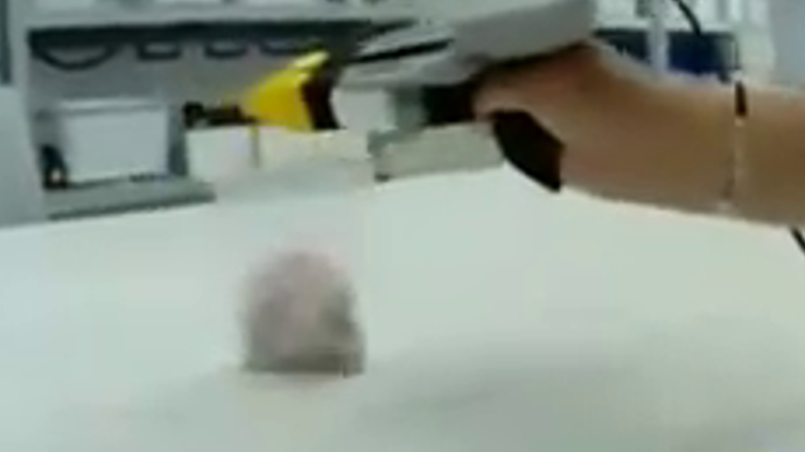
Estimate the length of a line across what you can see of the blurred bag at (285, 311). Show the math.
Real size ≈ 6.2 cm
Opposite edges: (239, 311), (355, 311)
Apparent size = 355 - 239 = 116 px
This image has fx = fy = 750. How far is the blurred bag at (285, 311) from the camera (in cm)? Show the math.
Distance from the camera = focal length · real size / apparent size = 750 · 6.2 / 116 = 40.1 cm
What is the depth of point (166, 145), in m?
2.698
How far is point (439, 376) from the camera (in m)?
0.370
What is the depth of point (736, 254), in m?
0.545
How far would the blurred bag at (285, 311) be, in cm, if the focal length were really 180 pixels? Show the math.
Distance from the camera = focal length · real size / apparent size = 180 · 6.2 / 116 = 9.6 cm
